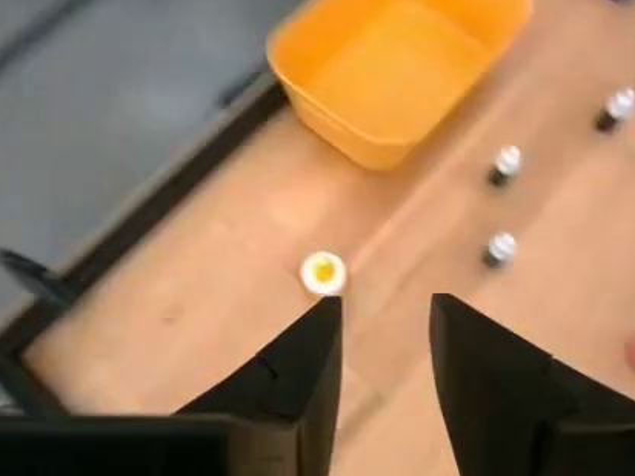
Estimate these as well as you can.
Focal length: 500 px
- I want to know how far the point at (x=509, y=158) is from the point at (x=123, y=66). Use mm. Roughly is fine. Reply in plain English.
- Straight-line distance, the point at (x=509, y=158) to the point at (x=123, y=66): 1384 mm.
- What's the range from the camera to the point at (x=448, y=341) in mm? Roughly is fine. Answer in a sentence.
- Looking through the camera, the point at (x=448, y=341) is about 90 mm away.
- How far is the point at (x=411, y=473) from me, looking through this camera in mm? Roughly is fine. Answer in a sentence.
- As far as I can tell, the point at (x=411, y=473) is 360 mm from the camera.
